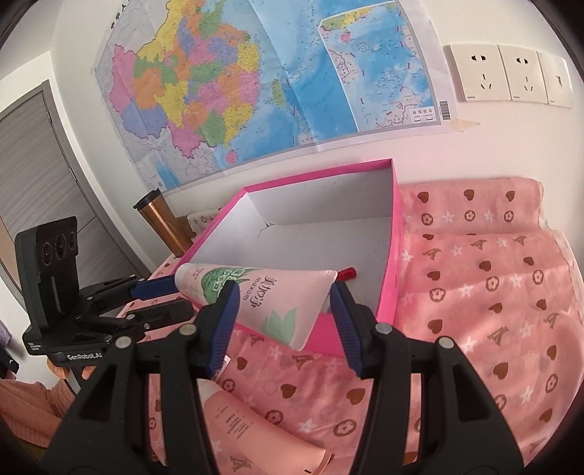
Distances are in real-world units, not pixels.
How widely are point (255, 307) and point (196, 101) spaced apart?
0.46m

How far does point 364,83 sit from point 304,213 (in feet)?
0.84

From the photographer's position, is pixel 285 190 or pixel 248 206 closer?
pixel 285 190

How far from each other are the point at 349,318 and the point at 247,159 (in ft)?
1.38

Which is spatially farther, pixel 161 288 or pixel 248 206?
pixel 248 206

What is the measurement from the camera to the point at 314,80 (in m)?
0.28

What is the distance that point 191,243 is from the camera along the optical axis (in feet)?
2.00

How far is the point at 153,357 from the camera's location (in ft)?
0.20

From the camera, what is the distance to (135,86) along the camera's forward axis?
43.6 cm

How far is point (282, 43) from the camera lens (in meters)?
0.26

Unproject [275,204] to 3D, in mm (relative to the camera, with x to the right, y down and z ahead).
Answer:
(-16, -49, 438)

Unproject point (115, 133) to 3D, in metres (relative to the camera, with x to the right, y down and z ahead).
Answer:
(-0.652, -0.372, 0.634)

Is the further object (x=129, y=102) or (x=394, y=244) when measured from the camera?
(x=129, y=102)

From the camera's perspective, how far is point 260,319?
0.386ft

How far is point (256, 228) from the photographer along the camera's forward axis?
47.1cm

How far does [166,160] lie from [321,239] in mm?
509

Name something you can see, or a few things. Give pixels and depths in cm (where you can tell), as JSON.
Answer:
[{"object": "pink hand-cream tube", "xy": [262, 295], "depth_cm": 12.2}, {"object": "pink patterned cloth", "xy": [492, 292]}]

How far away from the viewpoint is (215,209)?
577mm
